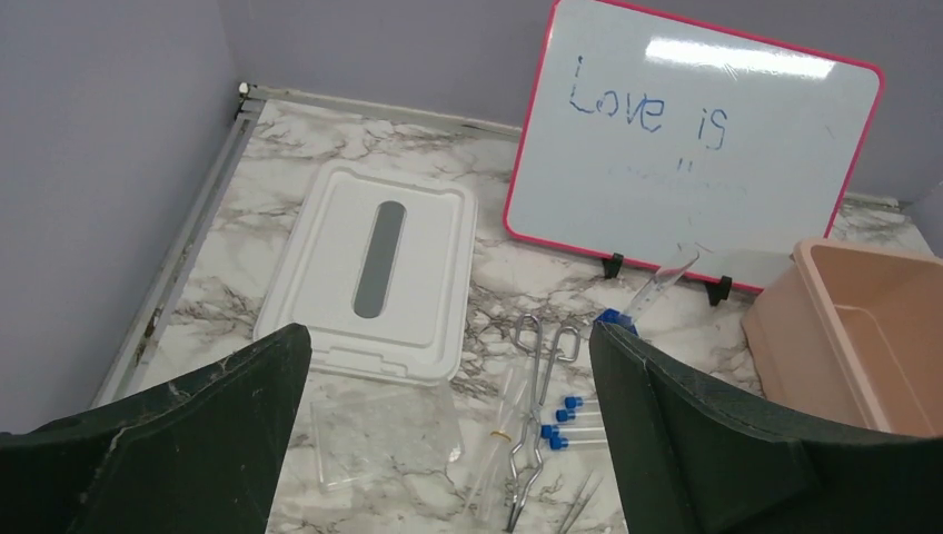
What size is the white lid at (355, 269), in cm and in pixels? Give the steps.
True size ~ 21.3 cm
Endpoints: (282, 256), (467, 290)
Size in pixels = sqrt((467 - 282)**2 + (290 - 256)**2) = 188 px
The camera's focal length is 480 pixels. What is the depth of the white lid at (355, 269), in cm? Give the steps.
Distance = focal length * true size / size in pixels = 480 * 21.3 / 188 = 54.4 cm
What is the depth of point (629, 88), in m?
0.581
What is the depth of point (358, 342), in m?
0.507
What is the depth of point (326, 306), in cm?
51.9
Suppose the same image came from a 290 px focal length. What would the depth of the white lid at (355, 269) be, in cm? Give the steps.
Distance = focal length * true size / size in pixels = 290 * 21.3 / 188 = 32.9 cm
